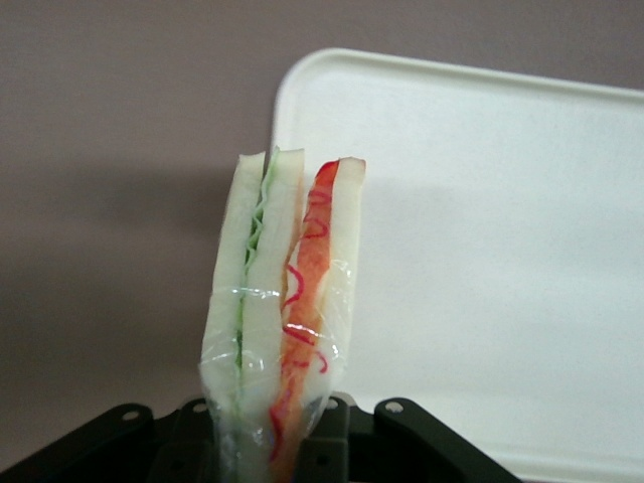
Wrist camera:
[request] What distance is the sandwich at pixel <283, 292> from the camera at? Round it. Reply in plain English.
[reply] In this image, the depth of the sandwich at pixel <283, 292> is roughly 13 centimeters.
[request] Which one is more in the foreground, the tray at pixel <483, 253> or the surface at <258, 326>? Reply in plain English.
[reply] In the comparison between the tray at pixel <483, 253> and the surface at <258, 326>, the closer to the camera is the surface at <258, 326>.
[request] distance from the sandwich at pixel <283, 292> to the tray at pixel <483, 253>? Round it. Reply in plain English.
[reply] The distance from the sandwich at pixel <283, 292> to the tray at pixel <483, 253> is 17 centimeters.
[request] Estimate, in the real 3D scene, the distance from the surface at <544, 254> to the surface at <327, 317>. Round it. Reply in plain English.
[reply] A string stretched from the surface at <544, 254> to the surface at <327, 317> would measure 19 centimeters.
